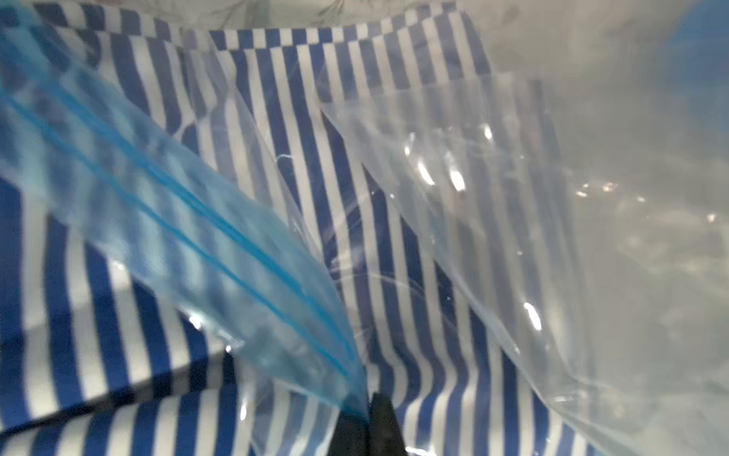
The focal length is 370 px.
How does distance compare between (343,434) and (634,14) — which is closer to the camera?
(343,434)

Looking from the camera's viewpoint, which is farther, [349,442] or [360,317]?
[360,317]

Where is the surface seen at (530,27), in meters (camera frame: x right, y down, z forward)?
(0.072, -0.081, 0.152)

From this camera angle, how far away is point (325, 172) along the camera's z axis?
0.14 meters

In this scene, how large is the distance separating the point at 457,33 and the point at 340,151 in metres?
0.07

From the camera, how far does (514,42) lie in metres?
0.15

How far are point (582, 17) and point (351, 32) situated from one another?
10.0 centimetres

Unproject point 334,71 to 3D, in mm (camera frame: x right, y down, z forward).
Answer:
(-12, -59, 146)

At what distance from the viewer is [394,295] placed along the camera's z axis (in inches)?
5.58

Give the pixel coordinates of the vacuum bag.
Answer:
[150, 182]

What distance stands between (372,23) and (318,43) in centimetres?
2.5

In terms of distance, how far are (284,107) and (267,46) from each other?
0.03 meters

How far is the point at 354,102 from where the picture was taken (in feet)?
0.47

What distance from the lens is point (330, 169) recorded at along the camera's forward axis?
0.467 ft

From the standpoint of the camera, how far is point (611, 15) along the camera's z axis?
0.15 metres

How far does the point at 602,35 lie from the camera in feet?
0.49

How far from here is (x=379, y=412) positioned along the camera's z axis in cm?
8.2

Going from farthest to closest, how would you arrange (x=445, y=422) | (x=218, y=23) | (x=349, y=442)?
1. (x=218, y=23)
2. (x=445, y=422)
3. (x=349, y=442)
